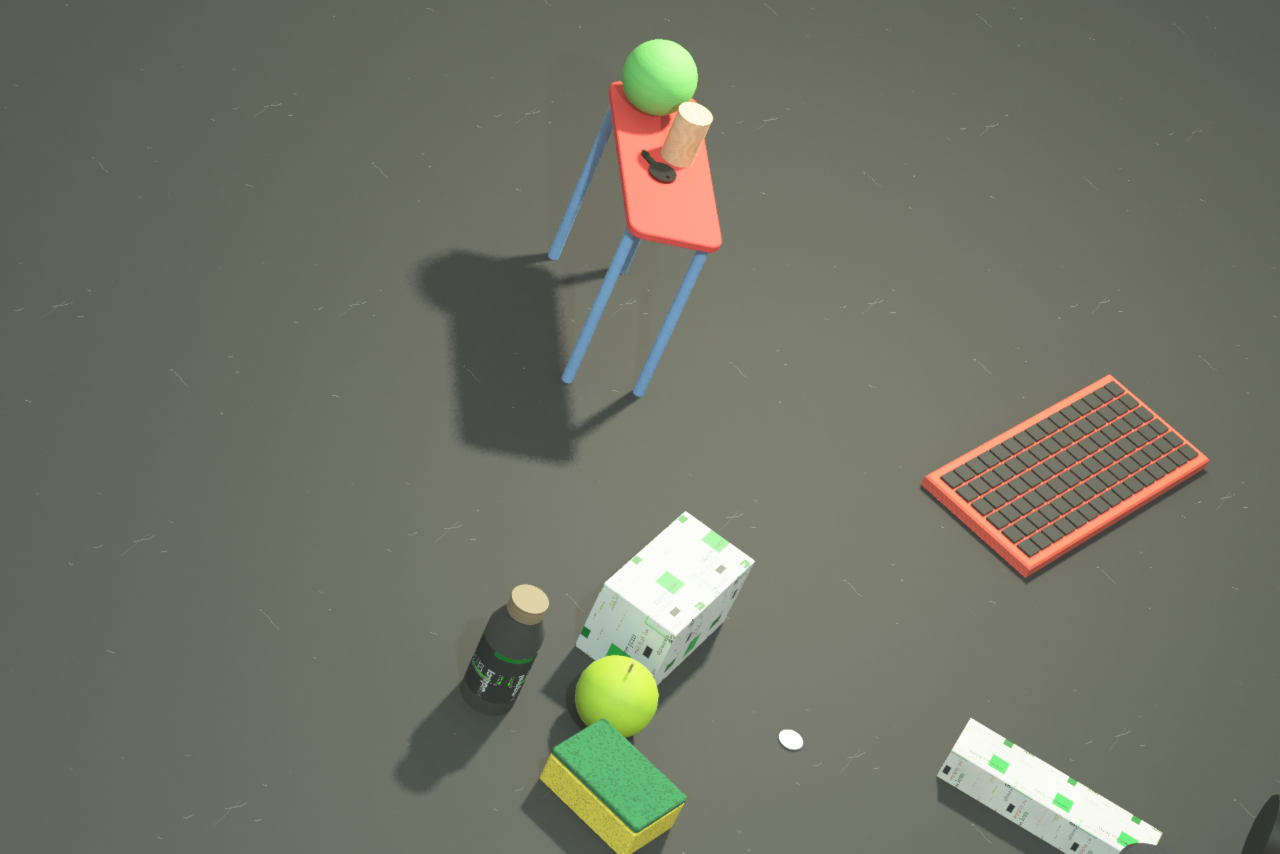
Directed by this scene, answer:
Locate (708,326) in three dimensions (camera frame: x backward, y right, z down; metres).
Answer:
(-2.985, 0.063, -0.093)

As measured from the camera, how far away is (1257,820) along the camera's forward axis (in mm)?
2610

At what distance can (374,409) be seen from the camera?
108.24 inches

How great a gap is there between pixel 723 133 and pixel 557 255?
1.046 feet

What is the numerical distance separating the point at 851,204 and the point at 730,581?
687 millimetres

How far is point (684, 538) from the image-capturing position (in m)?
2.645

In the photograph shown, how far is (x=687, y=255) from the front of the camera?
10.017 ft

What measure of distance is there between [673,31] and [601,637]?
0.923 metres

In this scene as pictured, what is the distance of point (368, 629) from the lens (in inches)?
100.75

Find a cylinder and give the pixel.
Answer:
(686,134)

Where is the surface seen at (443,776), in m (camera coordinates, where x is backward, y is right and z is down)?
(-2.473, -0.151, 0.268)

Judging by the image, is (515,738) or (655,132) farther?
(655,132)

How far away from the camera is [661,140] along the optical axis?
2832mm

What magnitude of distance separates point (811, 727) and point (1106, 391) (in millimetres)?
607

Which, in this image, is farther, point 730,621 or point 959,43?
point 959,43

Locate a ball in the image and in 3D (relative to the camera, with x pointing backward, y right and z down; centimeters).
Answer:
(659, 77), at (-280.7, 1.7, -30.4)

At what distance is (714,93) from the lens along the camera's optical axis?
3.264m

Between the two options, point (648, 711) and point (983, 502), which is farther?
point (983, 502)

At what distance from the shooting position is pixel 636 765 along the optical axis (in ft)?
8.190
